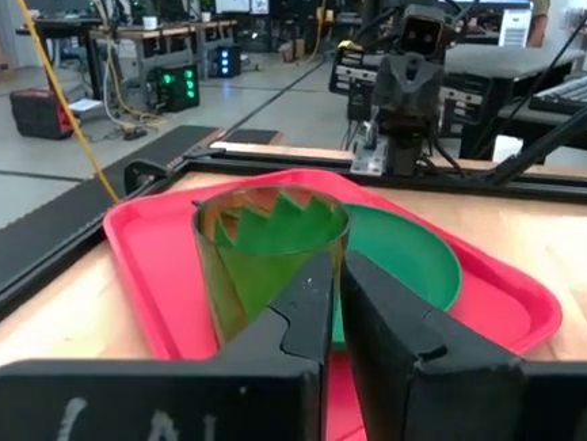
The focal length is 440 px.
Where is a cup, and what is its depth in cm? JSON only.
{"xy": [266, 225], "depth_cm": 29.3}
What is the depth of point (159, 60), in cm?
478.7
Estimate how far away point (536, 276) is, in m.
0.48
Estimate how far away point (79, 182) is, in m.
2.94
